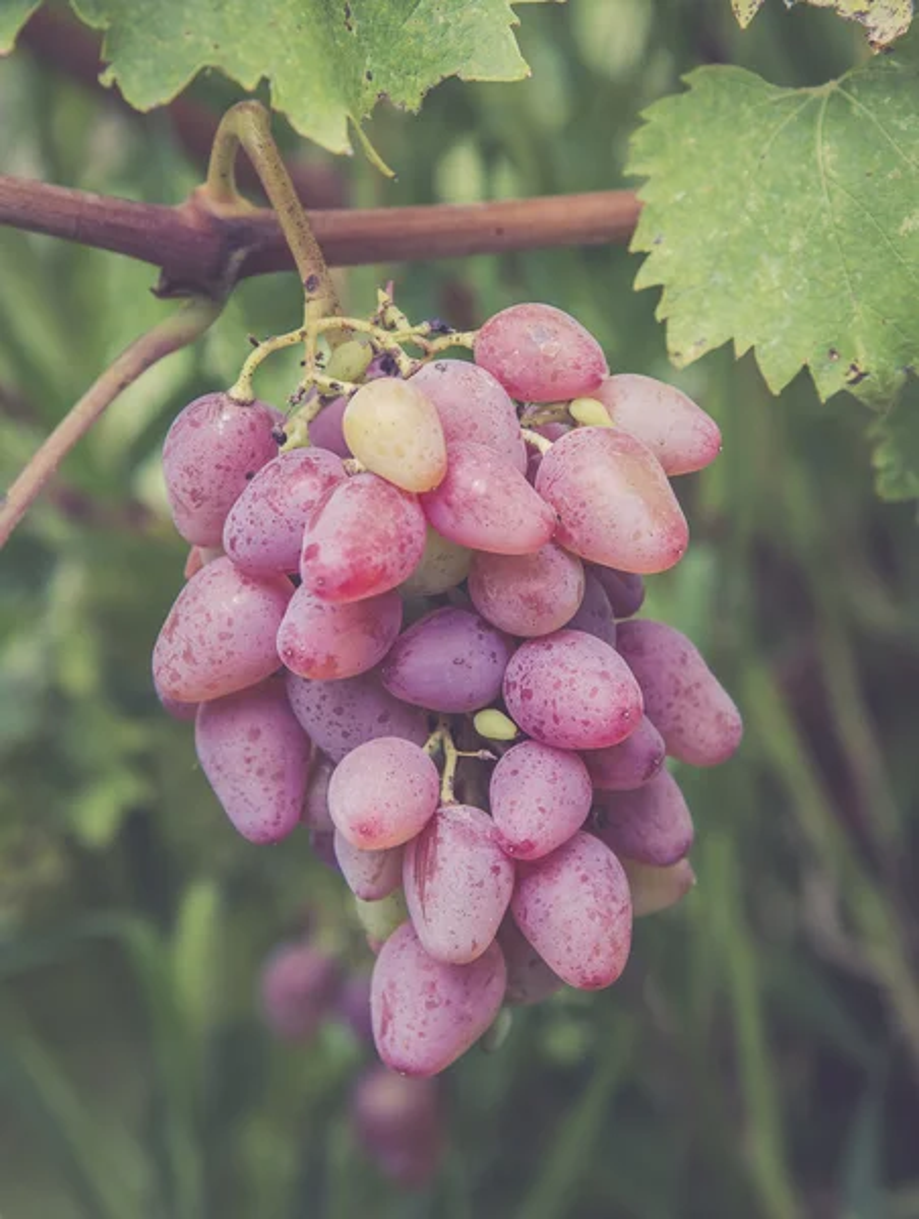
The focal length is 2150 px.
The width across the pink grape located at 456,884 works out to 2 cm.
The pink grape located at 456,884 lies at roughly 40 cm from the camera.
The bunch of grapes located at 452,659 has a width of 10 cm.
